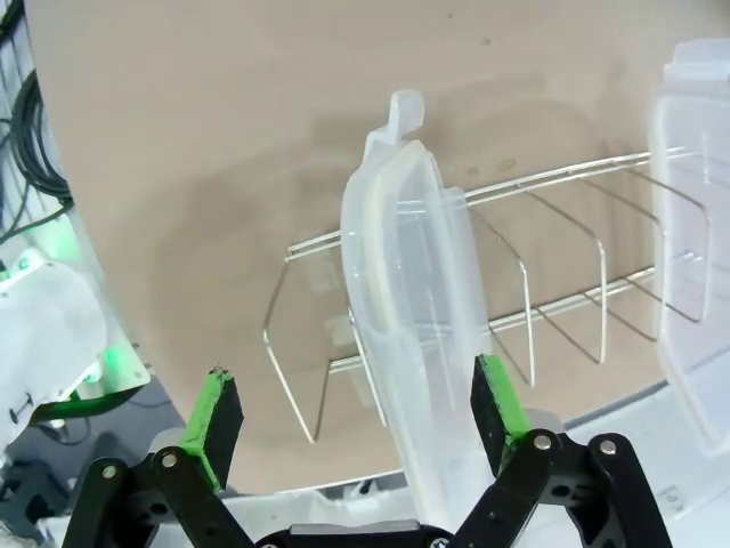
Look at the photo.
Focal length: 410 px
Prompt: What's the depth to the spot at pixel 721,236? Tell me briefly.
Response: About 25.9 cm from the camera.

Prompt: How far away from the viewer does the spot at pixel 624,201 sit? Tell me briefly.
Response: Somewhere near 24.7 cm.

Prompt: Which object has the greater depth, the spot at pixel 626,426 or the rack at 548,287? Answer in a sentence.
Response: That would be the spot at pixel 626,426.

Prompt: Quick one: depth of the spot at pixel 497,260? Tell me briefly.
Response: 26.2 cm or so.

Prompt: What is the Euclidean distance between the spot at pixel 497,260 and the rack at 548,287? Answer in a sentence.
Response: I get 4.4 cm.

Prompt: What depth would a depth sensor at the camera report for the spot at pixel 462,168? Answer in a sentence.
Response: The camera is 24.1 cm from the spot at pixel 462,168.

